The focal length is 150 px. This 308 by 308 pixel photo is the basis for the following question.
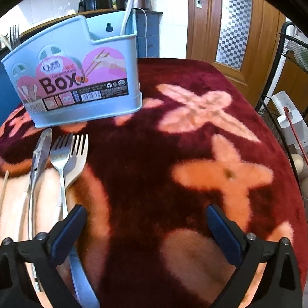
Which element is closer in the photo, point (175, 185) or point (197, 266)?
point (197, 266)

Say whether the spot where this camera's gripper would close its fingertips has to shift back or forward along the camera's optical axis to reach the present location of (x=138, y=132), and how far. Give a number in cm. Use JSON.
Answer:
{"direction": "forward", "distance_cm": 3.6}

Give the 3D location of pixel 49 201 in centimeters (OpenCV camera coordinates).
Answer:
(-9.6, 4.2, 10.3)

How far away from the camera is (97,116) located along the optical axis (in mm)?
185

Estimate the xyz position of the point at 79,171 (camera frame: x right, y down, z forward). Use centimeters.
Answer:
(-7.0, 1.5, 12.3)

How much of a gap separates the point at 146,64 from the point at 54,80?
0.26 metres

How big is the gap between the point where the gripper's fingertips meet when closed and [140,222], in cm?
2.8

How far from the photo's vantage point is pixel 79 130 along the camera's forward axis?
167 millimetres

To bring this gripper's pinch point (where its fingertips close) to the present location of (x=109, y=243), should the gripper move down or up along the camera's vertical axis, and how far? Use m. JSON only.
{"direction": "down", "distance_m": 0.019}

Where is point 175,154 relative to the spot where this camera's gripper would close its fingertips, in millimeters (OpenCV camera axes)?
(27, -46, 13)

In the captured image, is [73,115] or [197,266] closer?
[197,266]

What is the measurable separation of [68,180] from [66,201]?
2.0 cm

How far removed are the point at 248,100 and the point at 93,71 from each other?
1541 millimetres

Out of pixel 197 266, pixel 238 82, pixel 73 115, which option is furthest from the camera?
pixel 238 82

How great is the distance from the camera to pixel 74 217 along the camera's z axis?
7.8cm

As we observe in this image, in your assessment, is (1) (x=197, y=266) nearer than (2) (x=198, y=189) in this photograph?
Yes

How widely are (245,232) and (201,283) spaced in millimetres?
54

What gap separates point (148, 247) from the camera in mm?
87

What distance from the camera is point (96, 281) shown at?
0.07 metres

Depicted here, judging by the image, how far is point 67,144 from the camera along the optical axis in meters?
0.13

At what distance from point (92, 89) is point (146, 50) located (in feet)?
4.22

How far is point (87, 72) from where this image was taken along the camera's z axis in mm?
135

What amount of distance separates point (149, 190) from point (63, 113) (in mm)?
163

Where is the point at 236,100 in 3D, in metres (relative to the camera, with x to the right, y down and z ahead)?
(0.152, -0.099, 0.223)

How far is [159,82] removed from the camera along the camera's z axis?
24.8 centimetres

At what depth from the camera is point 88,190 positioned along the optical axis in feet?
0.37

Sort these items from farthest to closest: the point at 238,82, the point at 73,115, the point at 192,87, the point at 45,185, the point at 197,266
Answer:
the point at 238,82
the point at 192,87
the point at 73,115
the point at 45,185
the point at 197,266
